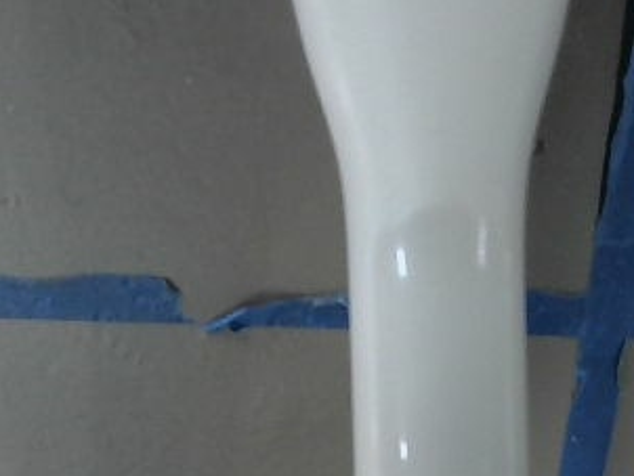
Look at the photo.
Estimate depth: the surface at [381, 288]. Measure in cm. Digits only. 13.2
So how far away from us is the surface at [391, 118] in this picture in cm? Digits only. 12.9
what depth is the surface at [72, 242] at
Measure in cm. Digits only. 18.4
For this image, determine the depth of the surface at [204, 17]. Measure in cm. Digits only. 17.0
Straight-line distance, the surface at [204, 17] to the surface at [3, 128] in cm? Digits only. 4.1
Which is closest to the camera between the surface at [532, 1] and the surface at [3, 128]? surface at [532, 1]
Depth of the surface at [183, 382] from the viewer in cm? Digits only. 19.4
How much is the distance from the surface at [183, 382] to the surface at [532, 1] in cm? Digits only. 10.6
